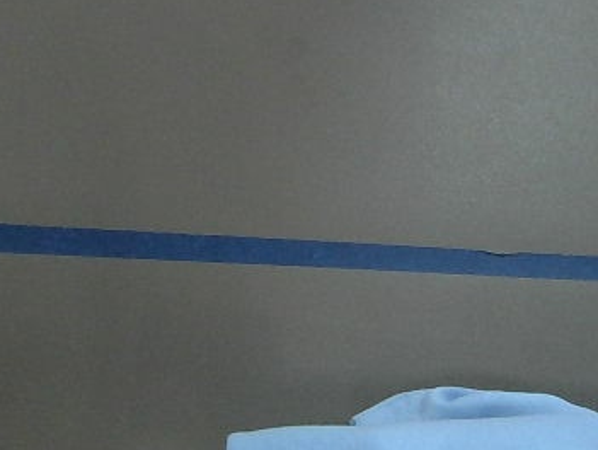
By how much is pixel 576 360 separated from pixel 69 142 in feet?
0.671

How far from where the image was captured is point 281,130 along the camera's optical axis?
309 millimetres

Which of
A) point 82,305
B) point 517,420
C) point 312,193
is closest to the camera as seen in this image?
point 517,420

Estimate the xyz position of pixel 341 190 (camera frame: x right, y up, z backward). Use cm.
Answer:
(1.6, 1.3, -30.4)

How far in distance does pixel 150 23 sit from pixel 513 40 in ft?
0.501

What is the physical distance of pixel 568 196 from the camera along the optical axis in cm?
31.4

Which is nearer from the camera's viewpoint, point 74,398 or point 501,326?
point 74,398

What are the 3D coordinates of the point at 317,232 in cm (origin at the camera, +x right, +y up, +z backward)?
(0.7, -0.3, -29.7)

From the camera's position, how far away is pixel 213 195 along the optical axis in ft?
0.976

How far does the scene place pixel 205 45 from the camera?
0.318 metres

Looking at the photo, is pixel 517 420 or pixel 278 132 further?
pixel 278 132

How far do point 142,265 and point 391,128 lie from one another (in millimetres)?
109

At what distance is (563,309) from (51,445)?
18.6 centimetres

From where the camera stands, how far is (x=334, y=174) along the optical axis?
30.5 centimetres

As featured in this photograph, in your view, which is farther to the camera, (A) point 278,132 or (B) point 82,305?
(A) point 278,132

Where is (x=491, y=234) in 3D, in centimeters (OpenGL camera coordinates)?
(7.5, -0.4, -30.5)

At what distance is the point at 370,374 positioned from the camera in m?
0.282

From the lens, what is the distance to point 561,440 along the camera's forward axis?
255 mm

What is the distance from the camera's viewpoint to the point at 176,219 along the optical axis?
0.293 metres

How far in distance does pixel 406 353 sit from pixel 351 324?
0.022 m

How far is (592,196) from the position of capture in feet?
1.036

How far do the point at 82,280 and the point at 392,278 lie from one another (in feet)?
0.358

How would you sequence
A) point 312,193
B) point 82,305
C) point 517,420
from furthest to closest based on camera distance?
point 312,193
point 82,305
point 517,420
